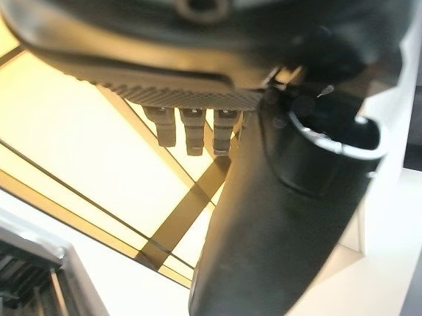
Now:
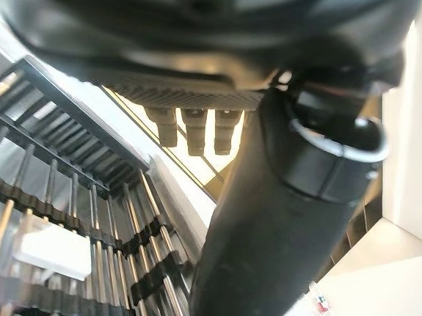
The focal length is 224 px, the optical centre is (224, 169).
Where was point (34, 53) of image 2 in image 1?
on the gripper
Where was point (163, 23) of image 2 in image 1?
on the gripper
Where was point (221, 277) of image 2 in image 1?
on the gripper
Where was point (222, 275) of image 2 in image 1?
on the gripper
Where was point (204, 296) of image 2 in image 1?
on the gripper
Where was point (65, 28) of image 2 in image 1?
on the gripper
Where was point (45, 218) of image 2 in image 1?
out of view
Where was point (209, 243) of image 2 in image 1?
on the gripper
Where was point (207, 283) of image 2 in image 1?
on the gripper
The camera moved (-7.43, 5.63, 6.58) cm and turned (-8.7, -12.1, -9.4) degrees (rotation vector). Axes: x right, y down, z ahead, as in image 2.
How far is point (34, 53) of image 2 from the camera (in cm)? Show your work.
In image 1: it moves with the camera, so can't triangulate
Estimated depth ≈ 5.4 cm
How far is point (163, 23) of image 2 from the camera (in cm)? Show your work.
In image 1: it moves with the camera, so can't triangulate
Estimated depth ≈ 4.8 cm
